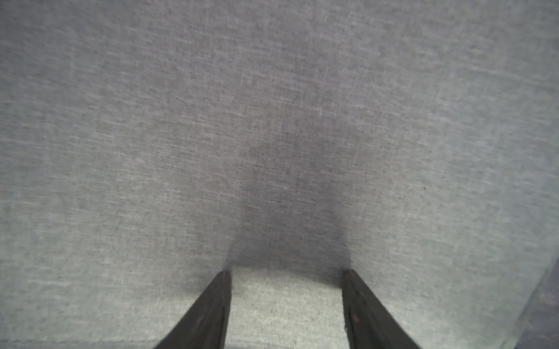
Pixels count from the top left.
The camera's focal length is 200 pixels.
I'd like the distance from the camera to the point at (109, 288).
10.0 centimetres.
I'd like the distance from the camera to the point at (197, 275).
10.1 centimetres.
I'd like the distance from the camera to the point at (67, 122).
8.6 centimetres.
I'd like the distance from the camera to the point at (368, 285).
10.2 centimetres.
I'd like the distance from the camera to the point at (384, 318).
6.5 centimetres.
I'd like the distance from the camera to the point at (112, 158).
8.9 centimetres.
